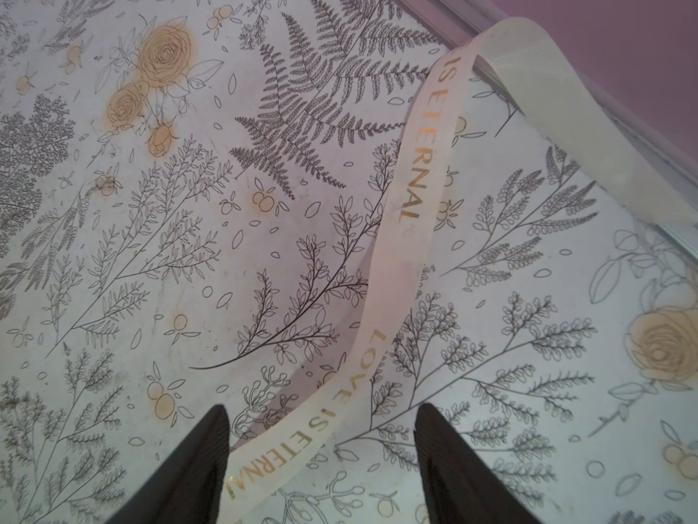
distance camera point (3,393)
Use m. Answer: 0.17
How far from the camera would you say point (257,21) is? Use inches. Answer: 7
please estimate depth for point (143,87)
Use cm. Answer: 18
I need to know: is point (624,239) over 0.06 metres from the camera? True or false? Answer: True.
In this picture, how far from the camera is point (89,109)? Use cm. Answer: 18
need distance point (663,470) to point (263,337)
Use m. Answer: 0.17
